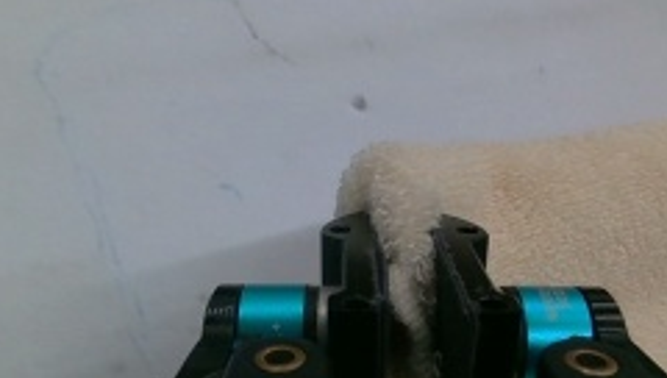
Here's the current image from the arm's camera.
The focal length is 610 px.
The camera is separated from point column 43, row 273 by 14.2 cm.
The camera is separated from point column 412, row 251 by 10.6 cm.
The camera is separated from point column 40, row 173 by 16.0 cm.
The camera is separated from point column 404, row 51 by 23.0 cm.
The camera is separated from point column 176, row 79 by 19.3 cm.
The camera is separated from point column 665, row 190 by 18.6 cm.
